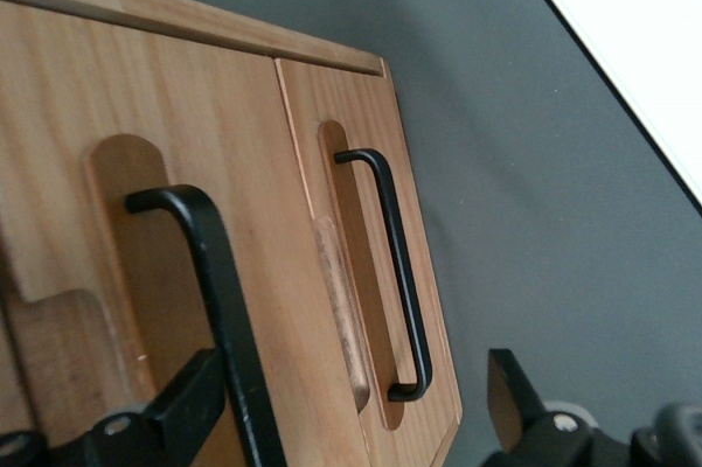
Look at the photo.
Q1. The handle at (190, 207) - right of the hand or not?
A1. No

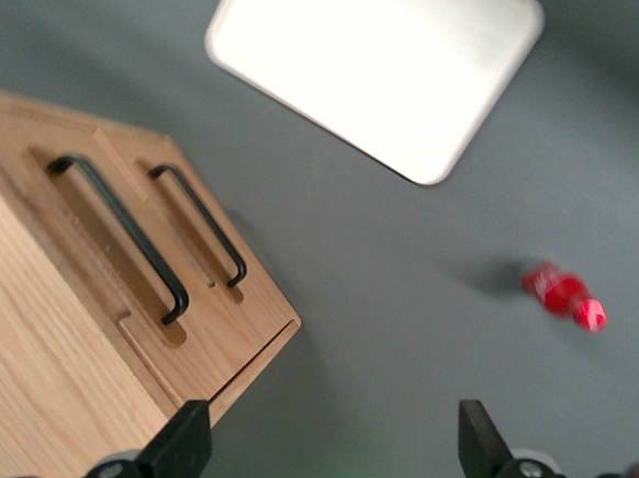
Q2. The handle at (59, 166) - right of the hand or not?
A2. No

